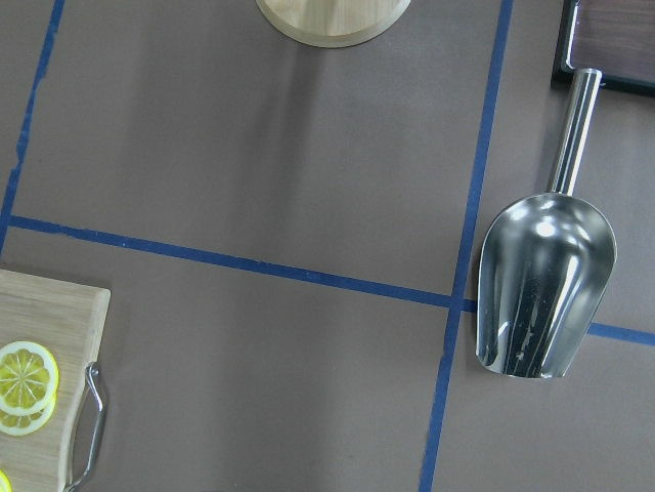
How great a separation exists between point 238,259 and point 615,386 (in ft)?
1.07

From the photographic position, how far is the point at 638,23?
0.40m

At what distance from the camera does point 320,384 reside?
393 millimetres

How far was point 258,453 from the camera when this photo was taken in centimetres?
39.0

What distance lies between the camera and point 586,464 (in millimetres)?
377

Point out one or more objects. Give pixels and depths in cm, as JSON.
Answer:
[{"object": "metal scoop", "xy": [542, 292], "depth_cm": 35.5}]

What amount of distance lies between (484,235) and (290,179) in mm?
172

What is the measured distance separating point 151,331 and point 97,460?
0.12 metres

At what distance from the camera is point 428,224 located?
400mm

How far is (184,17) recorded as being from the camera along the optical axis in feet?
1.40

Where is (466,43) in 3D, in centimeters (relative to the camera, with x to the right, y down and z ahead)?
(12.0, -17.5, 41.3)

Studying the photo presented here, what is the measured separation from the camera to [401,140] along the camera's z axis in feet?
1.34

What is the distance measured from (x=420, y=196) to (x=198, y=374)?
0.24m

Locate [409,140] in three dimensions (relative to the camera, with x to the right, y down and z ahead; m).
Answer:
(0.070, -0.089, 0.407)

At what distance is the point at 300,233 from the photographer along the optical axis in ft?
1.33
